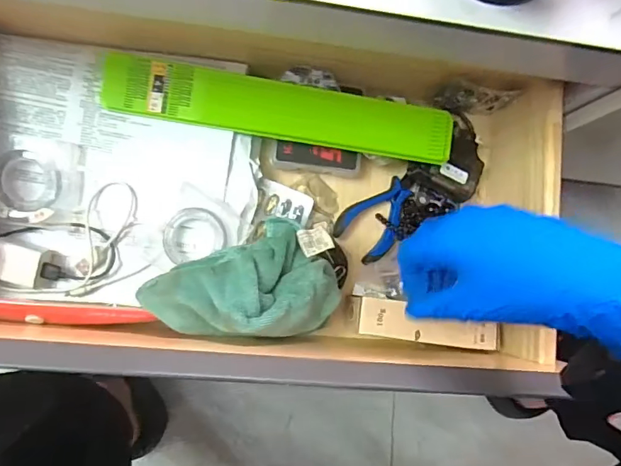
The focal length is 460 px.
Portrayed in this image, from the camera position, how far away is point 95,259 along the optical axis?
0.388 m

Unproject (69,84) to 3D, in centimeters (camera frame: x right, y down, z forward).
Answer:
(-20.1, -12.4, 38.4)

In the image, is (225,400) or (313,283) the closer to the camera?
(313,283)

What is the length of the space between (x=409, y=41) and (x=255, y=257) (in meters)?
0.272

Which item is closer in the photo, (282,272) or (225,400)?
(282,272)

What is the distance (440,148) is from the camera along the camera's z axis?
42.6cm

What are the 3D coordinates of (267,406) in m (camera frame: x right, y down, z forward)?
(-0.061, 0.247, 0.662)

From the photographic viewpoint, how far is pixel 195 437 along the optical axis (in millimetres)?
636

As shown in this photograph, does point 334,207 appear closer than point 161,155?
No

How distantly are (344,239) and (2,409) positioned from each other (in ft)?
1.062

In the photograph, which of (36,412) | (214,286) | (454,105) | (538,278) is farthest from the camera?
(454,105)

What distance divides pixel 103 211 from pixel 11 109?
0.366 ft

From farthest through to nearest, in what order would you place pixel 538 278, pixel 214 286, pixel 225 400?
1. pixel 225 400
2. pixel 214 286
3. pixel 538 278

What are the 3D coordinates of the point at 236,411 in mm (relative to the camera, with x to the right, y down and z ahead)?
(-104, 251, 652)

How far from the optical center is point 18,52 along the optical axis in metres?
0.379

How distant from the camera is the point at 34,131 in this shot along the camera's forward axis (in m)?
0.384

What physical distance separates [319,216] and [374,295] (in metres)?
0.091

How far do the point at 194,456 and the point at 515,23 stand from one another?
626 millimetres

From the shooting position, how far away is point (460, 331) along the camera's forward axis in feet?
1.301

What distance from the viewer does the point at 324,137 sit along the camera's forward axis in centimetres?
42.3

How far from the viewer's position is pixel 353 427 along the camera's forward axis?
26.78 inches

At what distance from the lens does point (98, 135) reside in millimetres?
388

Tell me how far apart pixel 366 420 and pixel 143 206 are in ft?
1.544
